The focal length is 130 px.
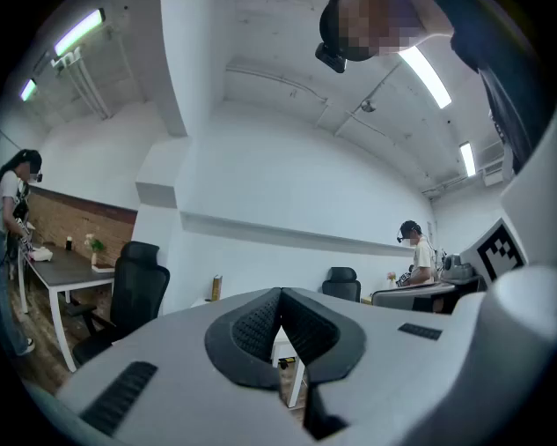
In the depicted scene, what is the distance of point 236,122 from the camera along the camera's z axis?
4.276 ft

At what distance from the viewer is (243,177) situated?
1.19 meters

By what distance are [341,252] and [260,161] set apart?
1385 mm

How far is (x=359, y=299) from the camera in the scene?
4.065ft

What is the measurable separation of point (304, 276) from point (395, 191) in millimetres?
2320

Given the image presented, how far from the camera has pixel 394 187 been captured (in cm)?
198.6

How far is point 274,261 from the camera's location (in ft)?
4.16

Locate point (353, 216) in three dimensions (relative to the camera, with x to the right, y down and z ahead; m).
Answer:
(0.902, -0.079, 1.475)

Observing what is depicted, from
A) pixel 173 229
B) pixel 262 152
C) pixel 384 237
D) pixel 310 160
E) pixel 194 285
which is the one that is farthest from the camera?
pixel 384 237

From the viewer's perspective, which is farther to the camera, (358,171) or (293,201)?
(358,171)

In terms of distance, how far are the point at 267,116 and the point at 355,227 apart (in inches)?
70.18

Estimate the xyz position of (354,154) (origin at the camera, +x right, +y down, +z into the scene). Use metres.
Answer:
(1.183, -1.070, 1.777)

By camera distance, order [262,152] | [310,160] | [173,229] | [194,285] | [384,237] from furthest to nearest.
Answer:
[384,237], [310,160], [262,152], [194,285], [173,229]

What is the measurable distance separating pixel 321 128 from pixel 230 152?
1.42 metres

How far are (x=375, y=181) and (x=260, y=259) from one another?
2.08 m

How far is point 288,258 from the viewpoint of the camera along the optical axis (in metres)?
1.31

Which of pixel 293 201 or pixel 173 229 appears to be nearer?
pixel 173 229

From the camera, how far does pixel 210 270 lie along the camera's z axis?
1088 mm

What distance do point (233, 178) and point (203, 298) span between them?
1104 millimetres

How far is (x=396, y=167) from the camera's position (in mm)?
2074

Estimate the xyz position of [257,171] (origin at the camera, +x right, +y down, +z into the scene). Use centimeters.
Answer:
(-20.7, -50.4, 124.0)

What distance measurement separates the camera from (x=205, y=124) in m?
1.17

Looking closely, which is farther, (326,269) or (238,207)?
(326,269)
